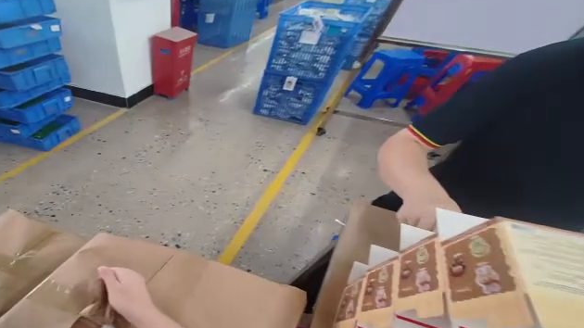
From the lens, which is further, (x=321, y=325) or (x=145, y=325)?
(x=321, y=325)

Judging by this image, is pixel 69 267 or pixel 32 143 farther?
pixel 32 143

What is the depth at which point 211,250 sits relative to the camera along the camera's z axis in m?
1.26

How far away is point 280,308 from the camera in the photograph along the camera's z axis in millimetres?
416

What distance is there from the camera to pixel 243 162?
195.4 cm

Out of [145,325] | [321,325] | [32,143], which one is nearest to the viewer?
[145,325]

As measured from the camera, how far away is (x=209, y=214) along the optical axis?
57.28 inches

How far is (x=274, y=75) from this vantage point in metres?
2.33

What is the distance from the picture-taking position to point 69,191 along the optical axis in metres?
1.28

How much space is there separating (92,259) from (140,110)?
2.06 metres

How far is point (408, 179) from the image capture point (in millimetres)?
716

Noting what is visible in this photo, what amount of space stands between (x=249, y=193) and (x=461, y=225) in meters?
1.36

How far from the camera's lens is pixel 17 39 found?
1.17 meters

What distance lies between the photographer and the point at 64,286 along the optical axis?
0.985 feet

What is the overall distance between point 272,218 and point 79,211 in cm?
102.8

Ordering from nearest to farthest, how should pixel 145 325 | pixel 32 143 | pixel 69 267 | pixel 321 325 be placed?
1. pixel 145 325
2. pixel 69 267
3. pixel 321 325
4. pixel 32 143

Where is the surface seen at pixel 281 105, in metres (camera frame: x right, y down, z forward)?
(-0.111, -0.563, 2.510)

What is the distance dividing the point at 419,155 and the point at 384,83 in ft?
8.16

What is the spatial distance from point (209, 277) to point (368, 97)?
3.01 meters

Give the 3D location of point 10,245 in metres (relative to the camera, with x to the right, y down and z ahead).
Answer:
(-0.611, 0.219, 0.452)

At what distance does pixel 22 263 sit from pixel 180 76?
228.5cm

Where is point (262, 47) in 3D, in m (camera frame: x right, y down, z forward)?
(-0.473, -1.994, 4.556)
